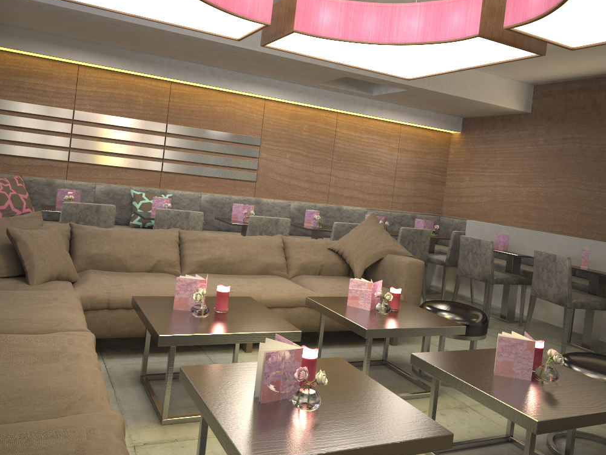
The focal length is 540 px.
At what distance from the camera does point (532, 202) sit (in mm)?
6088

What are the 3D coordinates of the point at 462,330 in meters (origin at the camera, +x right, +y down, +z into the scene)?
(0.87, 0.56, 2.99)

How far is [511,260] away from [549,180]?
1.32 m

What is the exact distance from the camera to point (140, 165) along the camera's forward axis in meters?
5.47

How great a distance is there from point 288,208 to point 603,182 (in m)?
3.26

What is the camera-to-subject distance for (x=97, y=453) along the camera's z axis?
1335 mm

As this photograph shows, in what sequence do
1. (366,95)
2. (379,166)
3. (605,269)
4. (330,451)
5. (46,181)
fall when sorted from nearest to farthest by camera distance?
(330,451)
(605,269)
(46,181)
(366,95)
(379,166)

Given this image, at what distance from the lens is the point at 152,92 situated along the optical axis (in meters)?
5.44

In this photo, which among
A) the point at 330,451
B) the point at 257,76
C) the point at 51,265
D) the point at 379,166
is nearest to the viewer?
the point at 330,451

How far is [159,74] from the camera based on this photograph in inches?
207

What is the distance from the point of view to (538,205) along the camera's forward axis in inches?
237

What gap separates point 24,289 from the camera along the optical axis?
2789 millimetres

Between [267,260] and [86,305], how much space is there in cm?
134

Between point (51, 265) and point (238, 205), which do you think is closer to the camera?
point (51, 265)

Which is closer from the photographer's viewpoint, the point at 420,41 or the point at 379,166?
the point at 420,41

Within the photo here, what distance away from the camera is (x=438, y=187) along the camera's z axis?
731 cm

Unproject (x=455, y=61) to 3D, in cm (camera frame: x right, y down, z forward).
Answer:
(90, -98, 311)

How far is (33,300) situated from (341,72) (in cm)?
351

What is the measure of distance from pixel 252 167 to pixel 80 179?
5.95 feet

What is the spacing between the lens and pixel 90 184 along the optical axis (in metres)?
5.14

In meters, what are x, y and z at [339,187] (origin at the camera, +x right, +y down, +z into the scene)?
(0.45, -0.50, 6.59)

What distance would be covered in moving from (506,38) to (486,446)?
6.35ft

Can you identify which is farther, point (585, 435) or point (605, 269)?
point (605, 269)
